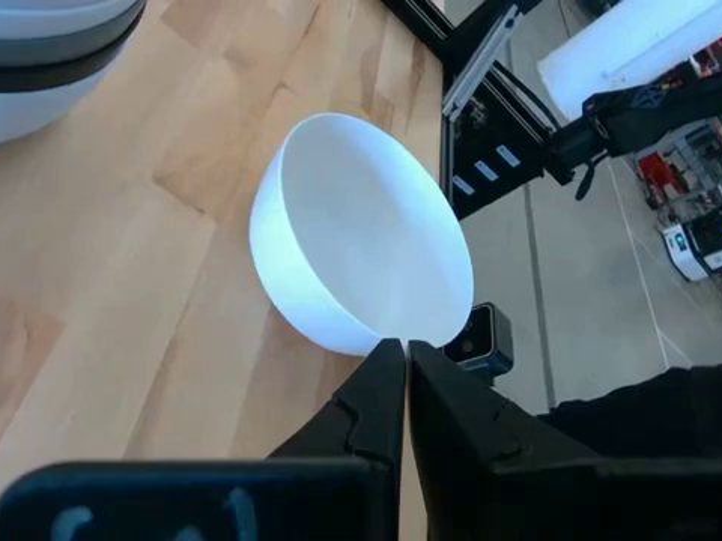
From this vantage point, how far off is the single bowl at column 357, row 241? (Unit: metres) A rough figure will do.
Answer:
0.36
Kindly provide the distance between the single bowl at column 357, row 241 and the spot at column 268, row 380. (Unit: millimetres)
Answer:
133
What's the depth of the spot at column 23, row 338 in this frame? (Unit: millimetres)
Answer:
196
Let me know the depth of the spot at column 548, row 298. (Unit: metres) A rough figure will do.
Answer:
2.07
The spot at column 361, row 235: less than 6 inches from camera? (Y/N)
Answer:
N
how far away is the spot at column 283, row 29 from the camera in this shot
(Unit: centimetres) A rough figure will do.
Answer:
41
